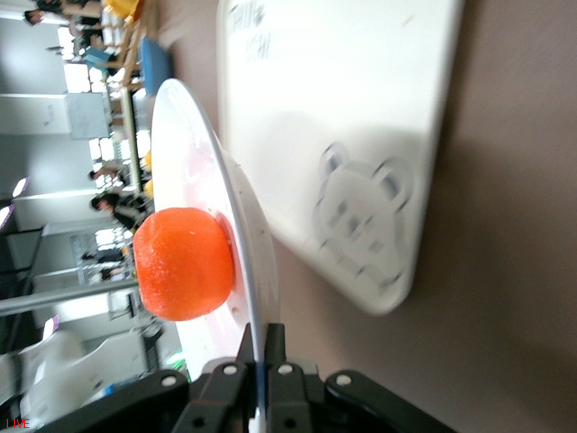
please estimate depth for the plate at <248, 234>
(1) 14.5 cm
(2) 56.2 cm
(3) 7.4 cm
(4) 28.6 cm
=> 1
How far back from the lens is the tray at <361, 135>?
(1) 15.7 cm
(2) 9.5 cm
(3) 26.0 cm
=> 3
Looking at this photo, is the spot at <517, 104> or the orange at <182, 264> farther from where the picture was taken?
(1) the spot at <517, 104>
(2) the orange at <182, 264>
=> 2
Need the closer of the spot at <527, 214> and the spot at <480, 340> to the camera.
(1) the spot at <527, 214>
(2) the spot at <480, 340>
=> 1
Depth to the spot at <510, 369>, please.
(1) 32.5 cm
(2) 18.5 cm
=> 2
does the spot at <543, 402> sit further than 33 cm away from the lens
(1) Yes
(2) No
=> 2
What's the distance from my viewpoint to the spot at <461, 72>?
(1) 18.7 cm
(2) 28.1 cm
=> 1
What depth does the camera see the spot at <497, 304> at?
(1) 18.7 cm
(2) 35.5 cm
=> 1
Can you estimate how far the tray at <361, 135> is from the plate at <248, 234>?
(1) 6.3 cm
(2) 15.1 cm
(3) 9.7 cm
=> 2
